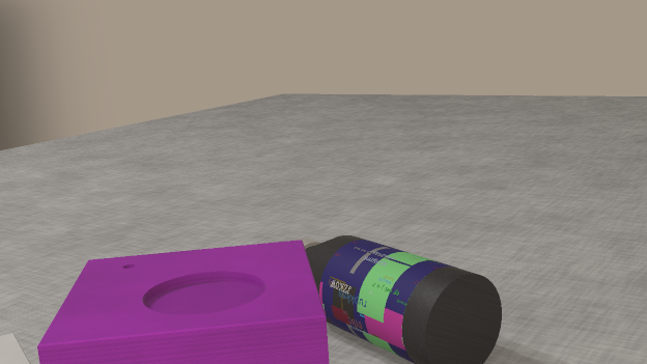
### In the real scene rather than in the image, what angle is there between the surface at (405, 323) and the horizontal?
78°

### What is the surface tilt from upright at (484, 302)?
0°

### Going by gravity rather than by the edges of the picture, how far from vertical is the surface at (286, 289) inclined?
90°

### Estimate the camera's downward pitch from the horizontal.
12°

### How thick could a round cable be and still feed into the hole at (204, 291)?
45 millimeters

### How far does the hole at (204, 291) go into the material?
4 millimeters

